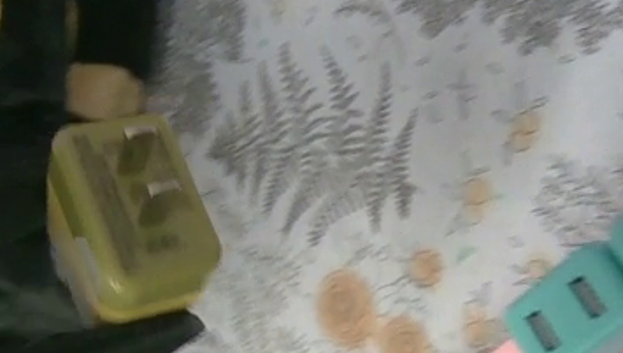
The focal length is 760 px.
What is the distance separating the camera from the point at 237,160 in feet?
1.440

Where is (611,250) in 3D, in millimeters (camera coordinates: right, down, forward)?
(83, 20, 201)

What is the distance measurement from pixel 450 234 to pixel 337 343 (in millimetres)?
92

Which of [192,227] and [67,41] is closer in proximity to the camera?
[192,227]

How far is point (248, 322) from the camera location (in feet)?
1.423

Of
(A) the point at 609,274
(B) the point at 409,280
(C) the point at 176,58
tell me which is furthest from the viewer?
(C) the point at 176,58

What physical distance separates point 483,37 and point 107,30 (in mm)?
239

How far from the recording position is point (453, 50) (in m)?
0.329

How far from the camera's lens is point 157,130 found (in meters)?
0.181

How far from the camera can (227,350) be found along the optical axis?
0.449m

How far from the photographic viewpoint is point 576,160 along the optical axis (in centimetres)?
28.4

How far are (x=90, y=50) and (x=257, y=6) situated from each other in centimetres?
10.3

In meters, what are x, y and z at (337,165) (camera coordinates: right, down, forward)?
(0.014, -0.005, 0.380)

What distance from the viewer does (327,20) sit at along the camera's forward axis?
0.385 meters

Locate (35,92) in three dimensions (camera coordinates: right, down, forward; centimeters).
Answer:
(-14.4, -4.3, 43.0)

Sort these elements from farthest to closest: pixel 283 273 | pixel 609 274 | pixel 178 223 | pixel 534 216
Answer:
1. pixel 283 273
2. pixel 534 216
3. pixel 609 274
4. pixel 178 223

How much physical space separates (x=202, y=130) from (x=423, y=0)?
173mm

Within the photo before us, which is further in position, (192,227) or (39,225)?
(39,225)

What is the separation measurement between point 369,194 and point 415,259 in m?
0.041

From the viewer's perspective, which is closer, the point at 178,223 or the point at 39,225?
the point at 178,223

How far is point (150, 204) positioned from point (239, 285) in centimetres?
27.6

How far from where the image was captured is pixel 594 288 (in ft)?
0.658

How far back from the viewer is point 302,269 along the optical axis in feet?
1.311
